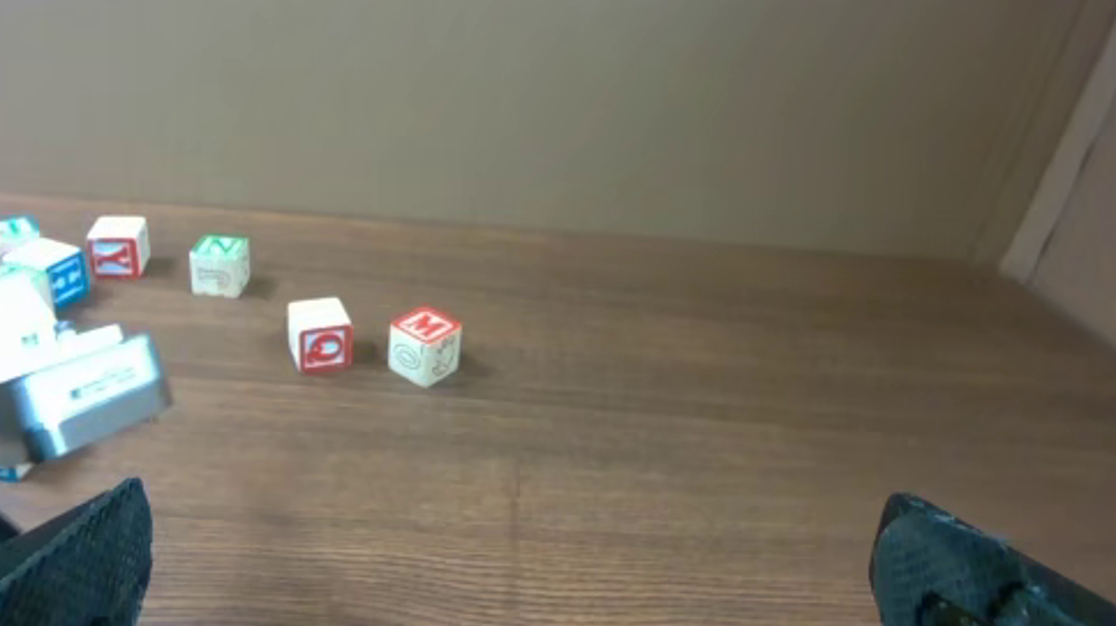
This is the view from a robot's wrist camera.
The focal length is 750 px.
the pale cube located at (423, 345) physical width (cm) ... 4.1
